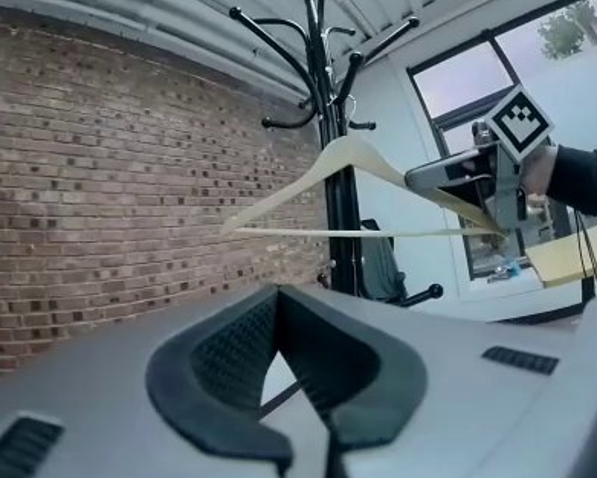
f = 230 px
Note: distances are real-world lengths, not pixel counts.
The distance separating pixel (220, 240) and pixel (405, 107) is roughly 204 cm.
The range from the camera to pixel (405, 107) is 189 cm.
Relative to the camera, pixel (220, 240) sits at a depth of 137 cm.
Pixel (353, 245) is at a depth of 35 cm.
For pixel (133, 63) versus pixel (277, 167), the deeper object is pixel (277, 167).
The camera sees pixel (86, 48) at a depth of 67 cm.
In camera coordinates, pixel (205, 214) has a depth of 130 cm.
